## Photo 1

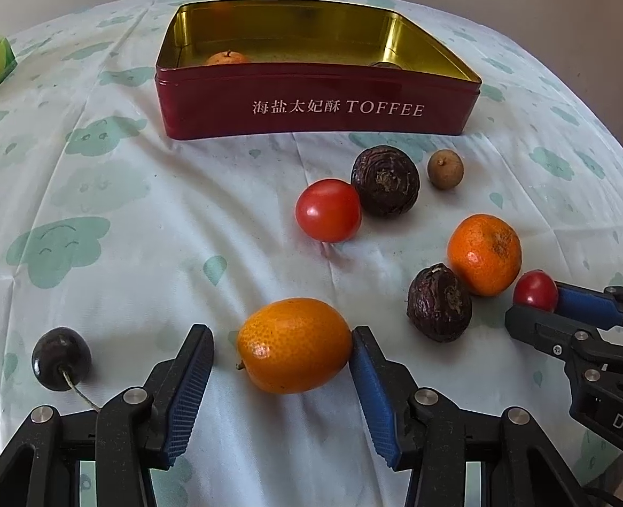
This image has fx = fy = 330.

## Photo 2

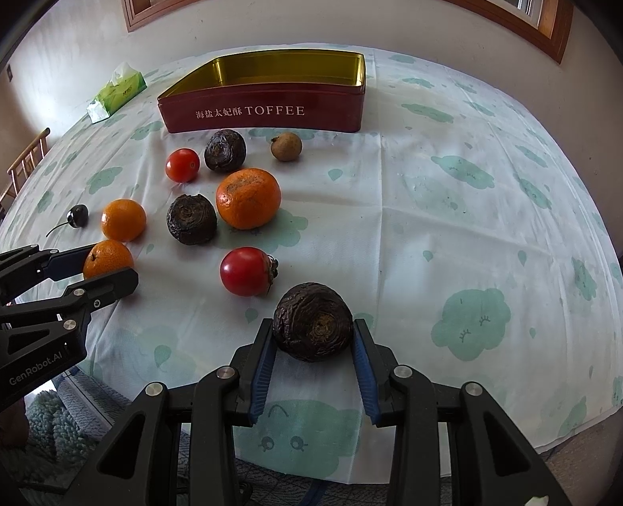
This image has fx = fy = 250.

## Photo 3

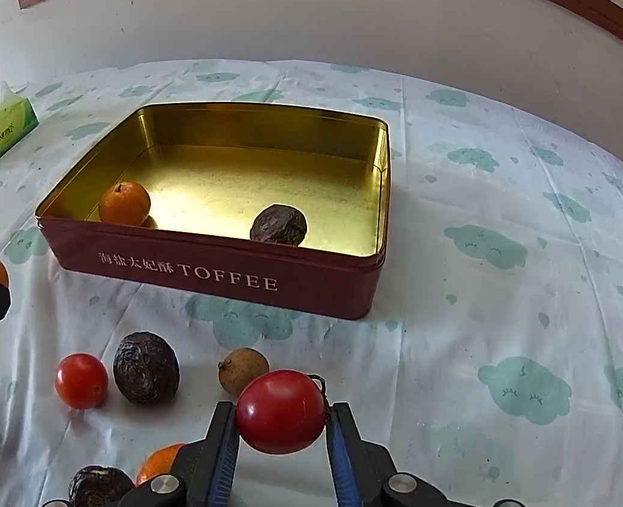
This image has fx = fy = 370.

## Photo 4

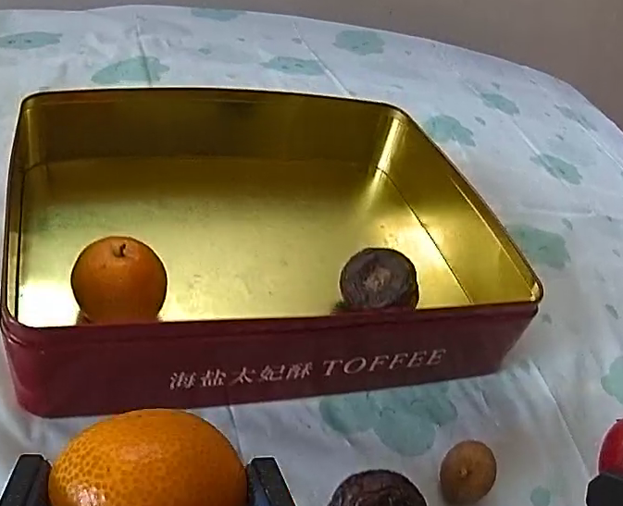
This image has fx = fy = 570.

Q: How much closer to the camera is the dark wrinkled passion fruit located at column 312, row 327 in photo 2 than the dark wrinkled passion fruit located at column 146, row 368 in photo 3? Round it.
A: 6 cm
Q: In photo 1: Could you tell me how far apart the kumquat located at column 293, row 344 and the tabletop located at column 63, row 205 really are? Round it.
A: ~16 cm
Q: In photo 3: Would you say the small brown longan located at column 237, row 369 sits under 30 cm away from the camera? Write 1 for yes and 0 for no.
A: 1
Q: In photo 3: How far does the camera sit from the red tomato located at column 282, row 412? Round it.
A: ~10 cm
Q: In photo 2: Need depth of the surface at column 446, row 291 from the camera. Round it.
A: ~14 cm
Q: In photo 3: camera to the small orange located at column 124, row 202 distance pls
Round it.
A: ~25 cm
